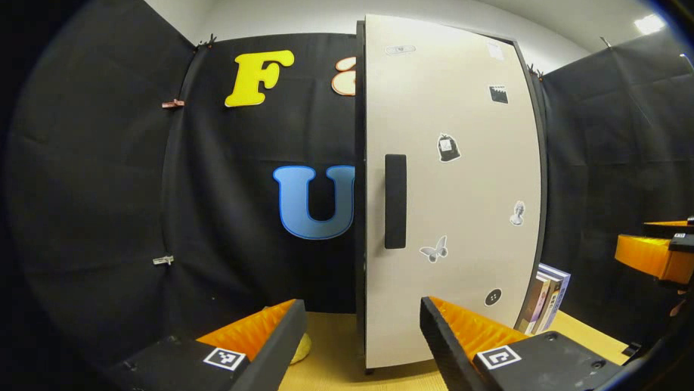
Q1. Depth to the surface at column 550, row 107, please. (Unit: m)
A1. around 0.811 m

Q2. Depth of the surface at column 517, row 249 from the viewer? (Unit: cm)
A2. around 34.4 cm

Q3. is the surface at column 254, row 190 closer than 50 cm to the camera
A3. no

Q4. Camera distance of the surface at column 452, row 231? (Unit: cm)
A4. around 33.0 cm

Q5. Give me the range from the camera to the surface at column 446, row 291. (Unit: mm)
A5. around 335 mm

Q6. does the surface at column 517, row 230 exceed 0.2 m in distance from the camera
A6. yes

